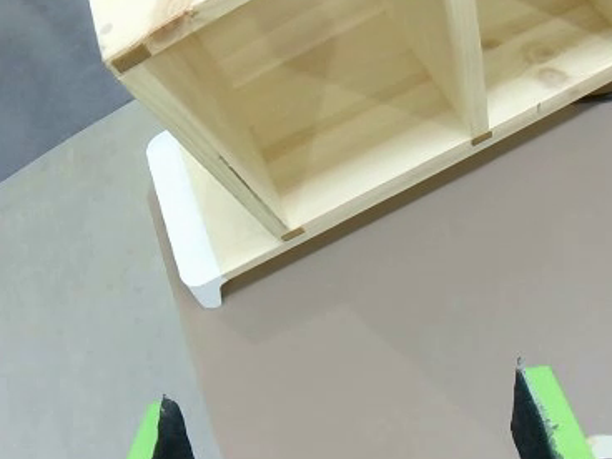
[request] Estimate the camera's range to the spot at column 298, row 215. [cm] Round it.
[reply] Roughly 54 centimetres.
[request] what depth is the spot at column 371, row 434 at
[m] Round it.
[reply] Maybe 0.51 metres.
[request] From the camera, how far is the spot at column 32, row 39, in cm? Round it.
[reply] I'd estimate 223 centimetres.
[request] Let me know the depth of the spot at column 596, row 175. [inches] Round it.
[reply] The spot at column 596, row 175 sits about 21 inches away.
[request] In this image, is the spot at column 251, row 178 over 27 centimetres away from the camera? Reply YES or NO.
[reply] YES
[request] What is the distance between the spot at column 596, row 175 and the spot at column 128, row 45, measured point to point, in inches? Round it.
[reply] I'd say 17 inches.
